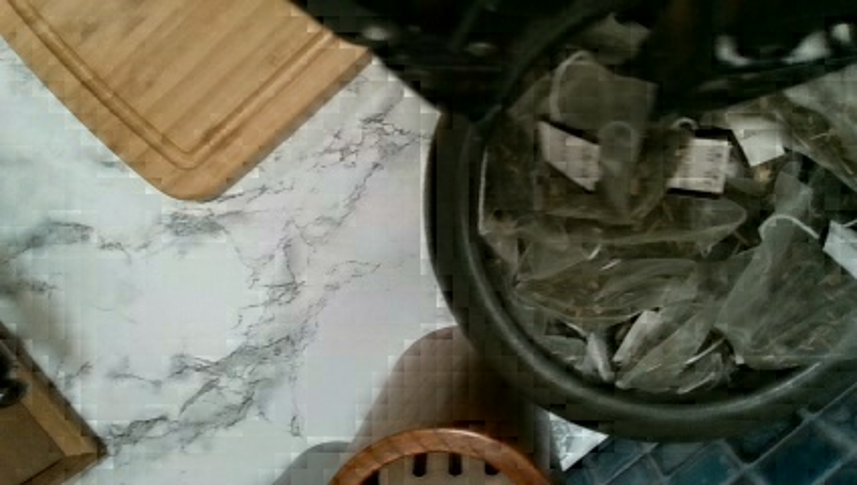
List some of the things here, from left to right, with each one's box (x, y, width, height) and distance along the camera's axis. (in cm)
1. wooden cutting board: [0, 0, 370, 200], 33.4 cm
2. brown wooden box: [0, 329, 105, 156], 34.5 cm
3. round wooden slotted object: [331, 327, 219, 158], 23.6 cm
4. clear plastic bag: [479, 117, 63, 115], 20.5 cm
5. clear plastic bag: [481, 216, 38, 55], 20.8 cm
6. clear plastic bag: [515, 259, 180, 72], 20.2 cm
7. clear plastic bag: [515, 196, 231, 77], 19.1 cm
8. clear plastic bag: [534, 53, 155, 171], 18.9 cm
9. clear plastic bag: [542, 335, 46, 31], 20.8 cm
10. clear plastic bag: [574, 16, 75, 49], 19.3 cm
11. clear plastic bag: [576, 331, 40, 53], 20.6 cm
12. clear plastic bag: [616, 307, 102, 85], 20.0 cm
13. clear plastic bag: [716, 172, 141, 198], 18.4 cm

